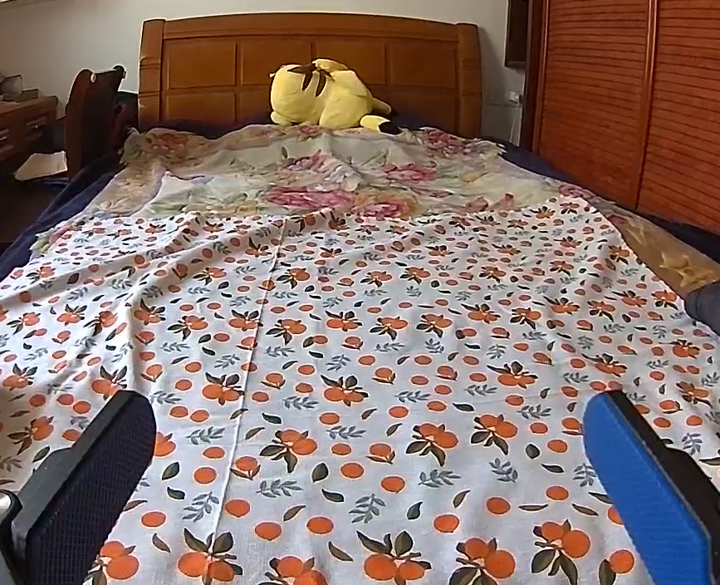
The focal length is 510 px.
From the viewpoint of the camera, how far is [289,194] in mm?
1266

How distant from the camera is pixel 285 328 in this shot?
0.674 metres

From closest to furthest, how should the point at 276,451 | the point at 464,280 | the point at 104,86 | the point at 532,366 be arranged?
the point at 276,451, the point at 532,366, the point at 464,280, the point at 104,86

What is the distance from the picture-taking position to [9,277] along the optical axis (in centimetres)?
74.9

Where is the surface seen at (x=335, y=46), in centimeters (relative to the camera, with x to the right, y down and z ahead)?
(-10.5, -99.9, 192.9)

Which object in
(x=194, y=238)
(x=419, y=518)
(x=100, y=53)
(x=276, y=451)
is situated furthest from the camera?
(x=100, y=53)

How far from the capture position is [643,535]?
0.082 metres

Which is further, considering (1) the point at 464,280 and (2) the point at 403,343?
(1) the point at 464,280

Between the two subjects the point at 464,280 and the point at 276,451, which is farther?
the point at 464,280

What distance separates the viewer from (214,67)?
1.862 m

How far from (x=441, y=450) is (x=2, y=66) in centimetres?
241.1

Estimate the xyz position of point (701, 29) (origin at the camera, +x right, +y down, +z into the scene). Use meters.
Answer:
(0.828, -0.619, 0.916)

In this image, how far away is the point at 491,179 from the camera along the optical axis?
4.392 feet

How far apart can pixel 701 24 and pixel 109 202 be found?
153.7cm

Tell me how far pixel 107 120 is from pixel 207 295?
1.120 m

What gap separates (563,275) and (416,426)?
0.491m

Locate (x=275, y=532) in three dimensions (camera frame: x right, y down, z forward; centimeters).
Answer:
(-6.7, 19.0, 37.2)

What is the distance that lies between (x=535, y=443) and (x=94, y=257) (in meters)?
0.803

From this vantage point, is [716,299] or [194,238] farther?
[194,238]

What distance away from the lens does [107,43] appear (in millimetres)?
1820

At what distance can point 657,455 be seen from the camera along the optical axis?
0.086m

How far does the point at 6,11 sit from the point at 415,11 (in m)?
1.868

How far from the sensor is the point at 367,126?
5.962 feet
